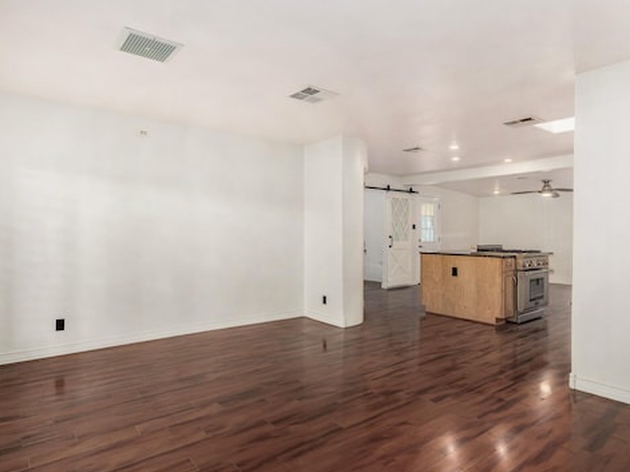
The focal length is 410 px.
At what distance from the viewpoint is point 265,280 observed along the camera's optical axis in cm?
577

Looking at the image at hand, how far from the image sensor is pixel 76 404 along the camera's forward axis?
305 centimetres

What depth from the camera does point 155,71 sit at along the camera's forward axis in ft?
11.0

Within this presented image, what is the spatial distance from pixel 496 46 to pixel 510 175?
17.6ft

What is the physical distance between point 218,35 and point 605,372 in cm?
380

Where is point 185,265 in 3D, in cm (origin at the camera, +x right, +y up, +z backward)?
(-160, -36, -504)

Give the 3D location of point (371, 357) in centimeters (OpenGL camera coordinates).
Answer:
(57, -124, -418)

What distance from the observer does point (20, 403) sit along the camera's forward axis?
3.07 metres

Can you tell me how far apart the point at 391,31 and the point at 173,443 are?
292 centimetres

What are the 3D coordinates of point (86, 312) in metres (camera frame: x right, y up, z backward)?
(-2.43, -0.81, -4.37)

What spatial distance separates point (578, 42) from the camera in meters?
2.76

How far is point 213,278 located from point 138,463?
3.10 metres

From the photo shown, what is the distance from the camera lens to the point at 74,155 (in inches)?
169

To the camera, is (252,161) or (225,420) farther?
(252,161)

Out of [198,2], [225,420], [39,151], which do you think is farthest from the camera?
[39,151]

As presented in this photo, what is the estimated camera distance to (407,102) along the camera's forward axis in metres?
4.04

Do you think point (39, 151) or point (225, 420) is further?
point (39, 151)

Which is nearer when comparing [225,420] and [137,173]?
[225,420]

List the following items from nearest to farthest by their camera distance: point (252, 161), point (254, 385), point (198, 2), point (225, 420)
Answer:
point (198, 2)
point (225, 420)
point (254, 385)
point (252, 161)

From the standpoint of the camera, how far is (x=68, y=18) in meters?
2.49

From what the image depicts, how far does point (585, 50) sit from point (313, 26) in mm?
1954

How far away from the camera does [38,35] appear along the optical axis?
2730 mm

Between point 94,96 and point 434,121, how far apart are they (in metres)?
3.62
